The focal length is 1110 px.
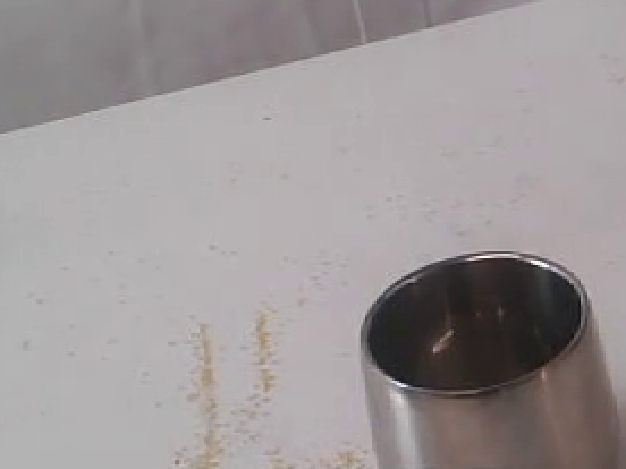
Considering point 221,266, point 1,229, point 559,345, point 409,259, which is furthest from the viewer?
point 1,229

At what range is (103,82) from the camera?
807 mm

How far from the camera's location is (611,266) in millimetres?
442

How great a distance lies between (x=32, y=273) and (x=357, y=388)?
213 mm

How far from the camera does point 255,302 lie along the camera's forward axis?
485 millimetres

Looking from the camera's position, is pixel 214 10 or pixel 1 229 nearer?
pixel 1 229

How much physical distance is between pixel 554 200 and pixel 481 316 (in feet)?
0.555

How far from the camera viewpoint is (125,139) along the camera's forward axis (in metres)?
0.682

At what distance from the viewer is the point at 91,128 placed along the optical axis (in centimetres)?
71.0

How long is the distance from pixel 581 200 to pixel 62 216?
27.7 centimetres

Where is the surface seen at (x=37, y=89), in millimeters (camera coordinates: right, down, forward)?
(-189, -101, 808)

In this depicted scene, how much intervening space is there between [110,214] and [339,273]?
16.2cm

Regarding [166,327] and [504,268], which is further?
[166,327]

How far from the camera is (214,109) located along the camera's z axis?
688 mm

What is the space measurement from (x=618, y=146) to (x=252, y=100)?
0.246 metres

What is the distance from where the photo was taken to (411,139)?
23.17 inches

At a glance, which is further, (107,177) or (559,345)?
(107,177)

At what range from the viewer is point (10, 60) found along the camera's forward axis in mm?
798

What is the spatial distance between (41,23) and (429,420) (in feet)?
1.848

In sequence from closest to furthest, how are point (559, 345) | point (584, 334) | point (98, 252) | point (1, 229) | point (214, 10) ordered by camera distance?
1. point (584, 334)
2. point (559, 345)
3. point (98, 252)
4. point (1, 229)
5. point (214, 10)

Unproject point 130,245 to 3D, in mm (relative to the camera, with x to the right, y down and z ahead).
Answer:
(-89, 6, 561)

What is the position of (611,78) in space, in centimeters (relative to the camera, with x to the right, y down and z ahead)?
(16.3, -8.6, 59.8)

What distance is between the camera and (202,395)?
437 mm
